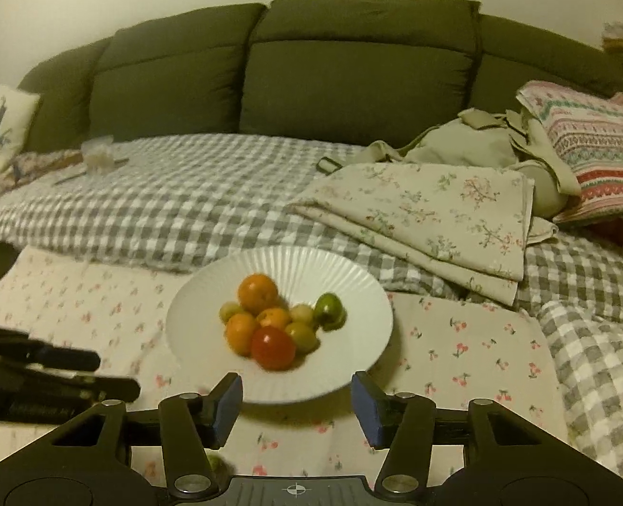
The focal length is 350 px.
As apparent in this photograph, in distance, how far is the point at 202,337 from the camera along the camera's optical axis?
316 millimetres

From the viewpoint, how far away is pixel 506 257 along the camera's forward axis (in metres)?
0.369

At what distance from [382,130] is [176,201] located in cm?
50.2

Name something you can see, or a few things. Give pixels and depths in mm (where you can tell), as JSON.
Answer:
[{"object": "white ribbed plate", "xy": [344, 294], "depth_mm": 362}, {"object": "greenish fruit", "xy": [216, 463]}, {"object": "red tomato", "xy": [273, 346], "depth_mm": 284}, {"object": "green sofa", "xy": [344, 71], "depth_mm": 775}, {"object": "striped pillow", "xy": [605, 156]}]

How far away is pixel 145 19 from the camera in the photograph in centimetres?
99.1

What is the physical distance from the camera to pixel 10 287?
16.48 inches

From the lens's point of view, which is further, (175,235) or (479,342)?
(175,235)

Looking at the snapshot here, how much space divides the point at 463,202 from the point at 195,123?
0.740 metres

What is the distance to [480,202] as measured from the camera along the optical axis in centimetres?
45.8

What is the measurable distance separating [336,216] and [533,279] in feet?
0.831

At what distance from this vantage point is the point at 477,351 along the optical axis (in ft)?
0.991

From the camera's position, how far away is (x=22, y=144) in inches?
37.70

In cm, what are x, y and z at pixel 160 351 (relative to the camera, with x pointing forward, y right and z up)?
(32.3, -15.2, -9.7)

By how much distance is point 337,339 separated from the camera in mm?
321

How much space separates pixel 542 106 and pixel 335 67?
0.484 m

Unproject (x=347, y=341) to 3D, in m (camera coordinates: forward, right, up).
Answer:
(0.313, 0.033, -0.079)

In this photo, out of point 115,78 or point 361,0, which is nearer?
point 361,0

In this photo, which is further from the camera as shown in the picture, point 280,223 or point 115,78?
point 115,78
